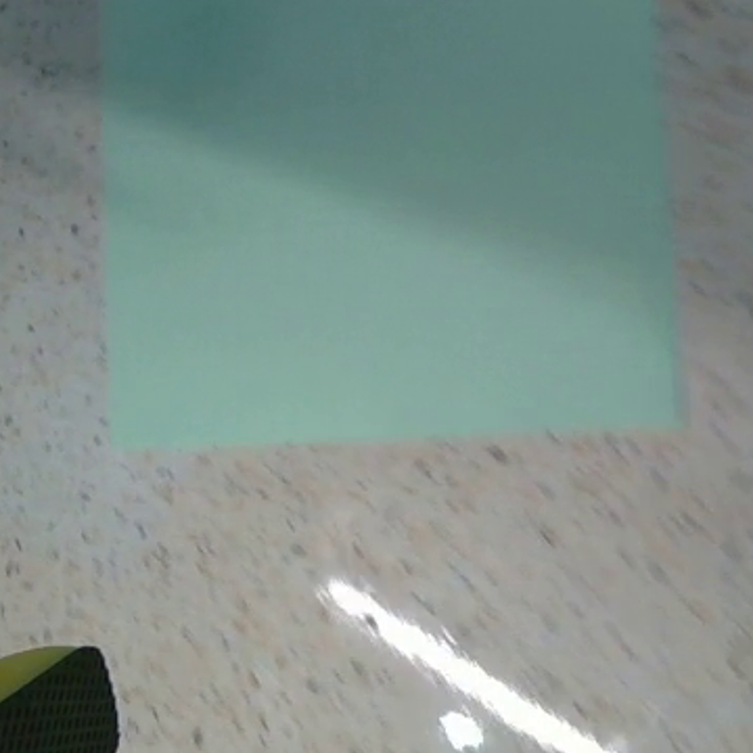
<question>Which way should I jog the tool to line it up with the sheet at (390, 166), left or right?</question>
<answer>left</answer>
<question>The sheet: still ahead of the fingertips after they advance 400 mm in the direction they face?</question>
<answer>no</answer>
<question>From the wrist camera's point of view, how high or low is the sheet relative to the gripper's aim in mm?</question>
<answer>up: 24 mm</answer>
